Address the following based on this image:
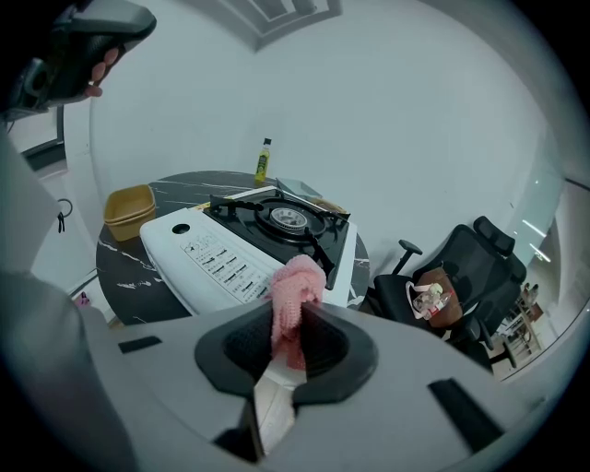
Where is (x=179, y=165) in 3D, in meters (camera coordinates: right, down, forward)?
(-0.678, -0.400, 0.647)

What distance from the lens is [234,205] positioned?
209 millimetres

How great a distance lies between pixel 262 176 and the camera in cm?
67.5

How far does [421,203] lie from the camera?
725 millimetres

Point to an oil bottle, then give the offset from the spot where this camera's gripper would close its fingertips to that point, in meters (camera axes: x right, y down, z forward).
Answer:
(265, 162), offset (-0.131, -0.397, 0.531)

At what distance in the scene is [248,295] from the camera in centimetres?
11.4

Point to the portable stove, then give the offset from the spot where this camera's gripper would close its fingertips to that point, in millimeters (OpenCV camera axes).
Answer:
(231, 249), offset (-63, -34, 46)

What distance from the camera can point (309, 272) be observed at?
10.2cm

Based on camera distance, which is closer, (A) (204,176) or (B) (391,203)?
(A) (204,176)

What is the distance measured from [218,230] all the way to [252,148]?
100.9cm

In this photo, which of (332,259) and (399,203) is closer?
(332,259)

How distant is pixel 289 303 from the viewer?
0.092 meters

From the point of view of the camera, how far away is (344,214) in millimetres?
309

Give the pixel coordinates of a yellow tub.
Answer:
[129,210]

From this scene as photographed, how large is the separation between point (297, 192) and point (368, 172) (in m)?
0.482

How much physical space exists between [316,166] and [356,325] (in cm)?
94.0

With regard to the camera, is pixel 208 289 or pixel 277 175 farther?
pixel 277 175

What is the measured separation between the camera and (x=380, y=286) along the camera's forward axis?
71.3 centimetres

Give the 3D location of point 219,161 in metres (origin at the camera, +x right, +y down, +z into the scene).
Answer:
(-0.547, -0.529, 0.908)

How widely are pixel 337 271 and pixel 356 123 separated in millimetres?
908
